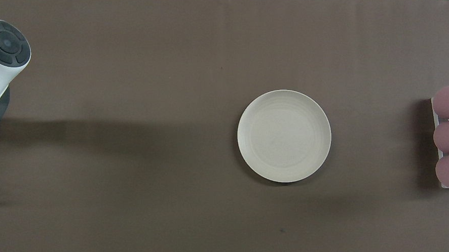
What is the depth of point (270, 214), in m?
0.839
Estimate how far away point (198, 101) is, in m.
0.874
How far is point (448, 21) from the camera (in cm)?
88.8
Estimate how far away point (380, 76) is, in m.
0.878
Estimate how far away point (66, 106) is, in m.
0.863
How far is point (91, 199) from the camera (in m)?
0.844
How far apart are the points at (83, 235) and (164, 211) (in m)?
0.202
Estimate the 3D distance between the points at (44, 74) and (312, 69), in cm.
67.7
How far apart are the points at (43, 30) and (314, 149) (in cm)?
74.9
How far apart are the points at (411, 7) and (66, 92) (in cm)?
90.5
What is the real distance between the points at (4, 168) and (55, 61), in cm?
29.2
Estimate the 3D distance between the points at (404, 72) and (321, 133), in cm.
27.0
